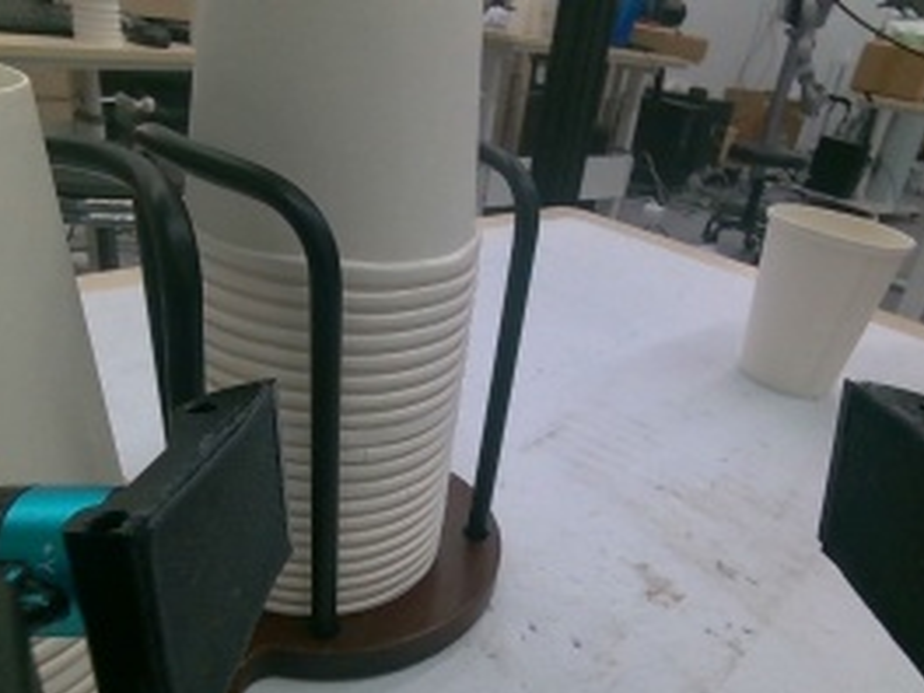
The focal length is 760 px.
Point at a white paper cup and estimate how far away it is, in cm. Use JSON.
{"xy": [831, 253], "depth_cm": 37.8}
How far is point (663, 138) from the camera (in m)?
4.18
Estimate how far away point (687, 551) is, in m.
0.28
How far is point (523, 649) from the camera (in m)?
0.23
